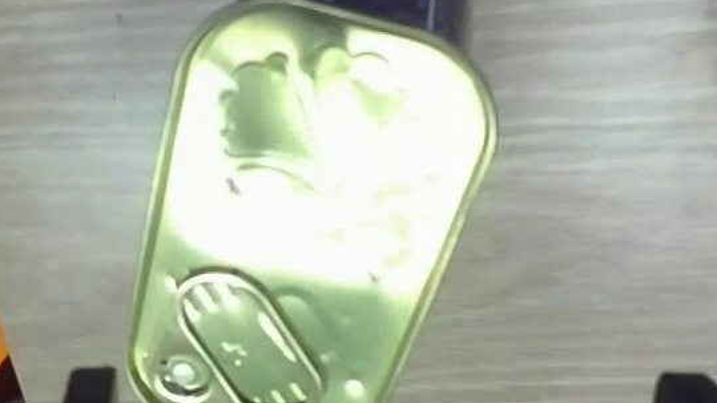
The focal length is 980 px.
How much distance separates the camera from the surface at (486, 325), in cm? approx. 27.1 cm
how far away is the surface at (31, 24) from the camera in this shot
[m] approx. 0.240 m
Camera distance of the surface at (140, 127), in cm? approx. 25.1 cm
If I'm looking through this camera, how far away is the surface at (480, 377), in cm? approx. 27.9 cm
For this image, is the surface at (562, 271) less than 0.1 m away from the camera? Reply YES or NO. NO
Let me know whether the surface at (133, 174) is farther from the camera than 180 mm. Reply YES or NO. YES
